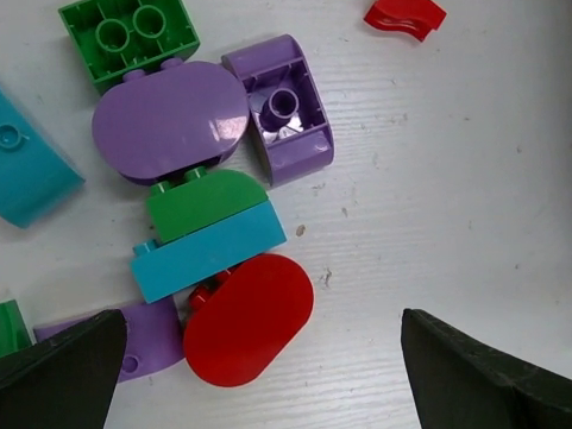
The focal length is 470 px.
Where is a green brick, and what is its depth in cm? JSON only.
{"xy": [129, 27], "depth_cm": 19.5}
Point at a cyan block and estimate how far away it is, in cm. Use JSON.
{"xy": [207, 253], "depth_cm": 19.1}
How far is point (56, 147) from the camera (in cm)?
20.4
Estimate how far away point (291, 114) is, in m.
0.20
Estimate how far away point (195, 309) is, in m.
0.20
